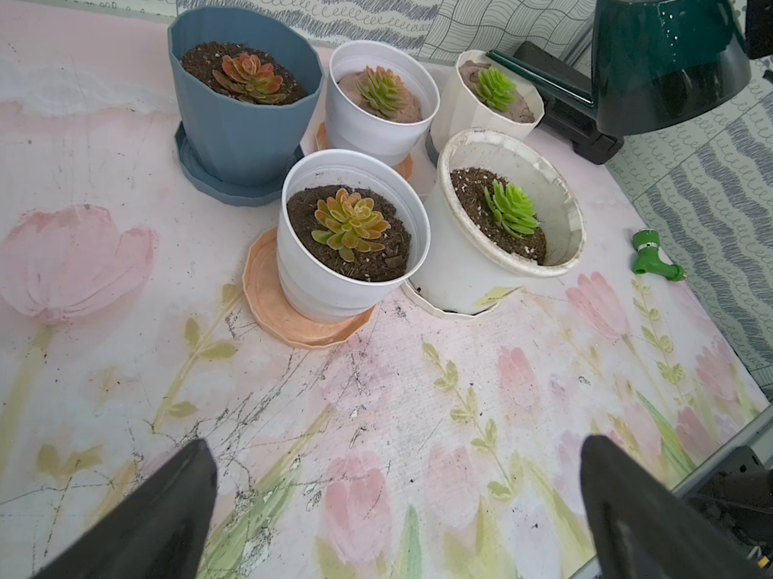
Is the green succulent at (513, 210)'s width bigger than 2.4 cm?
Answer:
Yes.
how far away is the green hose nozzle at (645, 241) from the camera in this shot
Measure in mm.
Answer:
653 mm.
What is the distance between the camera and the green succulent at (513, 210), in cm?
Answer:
39.0 cm.
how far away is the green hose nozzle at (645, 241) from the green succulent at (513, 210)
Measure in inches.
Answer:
15.9 in.
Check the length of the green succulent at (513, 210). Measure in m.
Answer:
0.062 m.
